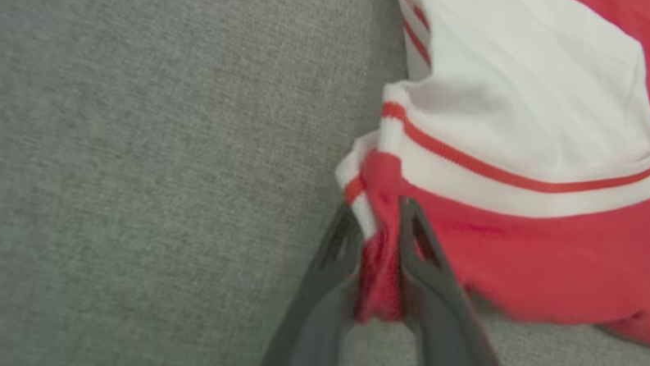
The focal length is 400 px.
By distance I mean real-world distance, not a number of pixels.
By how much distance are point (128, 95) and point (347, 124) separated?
61mm

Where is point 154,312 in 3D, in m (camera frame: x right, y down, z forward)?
(-0.042, 0.032, 0.102)

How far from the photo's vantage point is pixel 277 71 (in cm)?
12.3

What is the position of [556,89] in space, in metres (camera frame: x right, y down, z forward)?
(0.083, -0.034, 0.137)

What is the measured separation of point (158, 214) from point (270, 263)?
0.031 m

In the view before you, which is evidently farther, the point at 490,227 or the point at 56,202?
the point at 490,227

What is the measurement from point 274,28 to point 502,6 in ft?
0.274

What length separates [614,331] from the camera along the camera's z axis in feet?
0.491

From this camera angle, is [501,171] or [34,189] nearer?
[34,189]

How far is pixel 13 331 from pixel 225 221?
52mm

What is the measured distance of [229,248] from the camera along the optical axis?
0.109m

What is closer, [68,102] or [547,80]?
[68,102]

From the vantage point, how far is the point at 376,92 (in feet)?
0.436

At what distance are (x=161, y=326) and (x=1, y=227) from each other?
1.67 inches

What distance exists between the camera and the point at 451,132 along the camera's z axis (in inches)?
4.75

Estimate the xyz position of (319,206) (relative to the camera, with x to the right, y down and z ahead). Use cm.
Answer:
(-0.1, 0.7, 11.8)

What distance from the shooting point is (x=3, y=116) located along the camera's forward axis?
100 mm

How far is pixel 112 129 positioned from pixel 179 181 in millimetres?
21

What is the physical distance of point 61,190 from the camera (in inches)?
3.98

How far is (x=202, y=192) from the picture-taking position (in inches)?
4.32

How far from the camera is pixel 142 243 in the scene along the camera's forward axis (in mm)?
104
